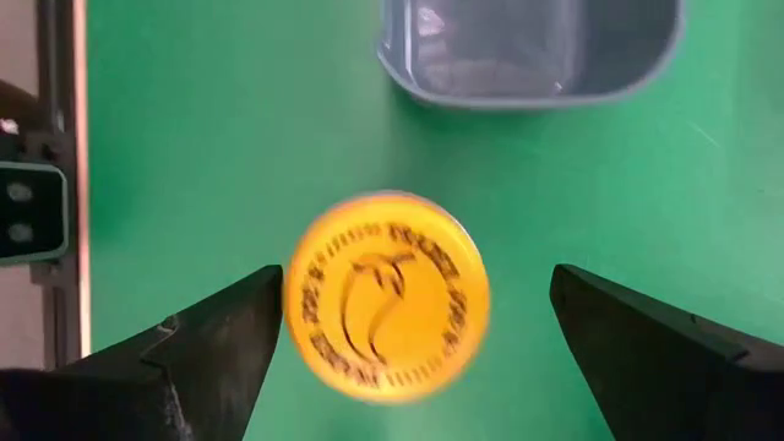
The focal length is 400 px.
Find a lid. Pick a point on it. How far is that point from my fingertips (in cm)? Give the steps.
Where the fingertips would meet: at (428, 287), depth: about 10.9 cm
Lid: at (387, 288), depth: about 9.1 cm
Ahead = object depth - fingertip depth = 9.1 - 10.9 = -1.8 cm
Right of the fingertips: about -1.1 cm
Down from the fingertips: about -0.3 cm
Total distance = sqrt(ahead^2 + right^2 + down^2) = sqrt((-1.8)^2 + (-1.1)^2 + (-0.3)^2) = 2.1 cm
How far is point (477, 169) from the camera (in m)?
0.20
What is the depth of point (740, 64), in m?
0.19
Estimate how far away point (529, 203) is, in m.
0.20
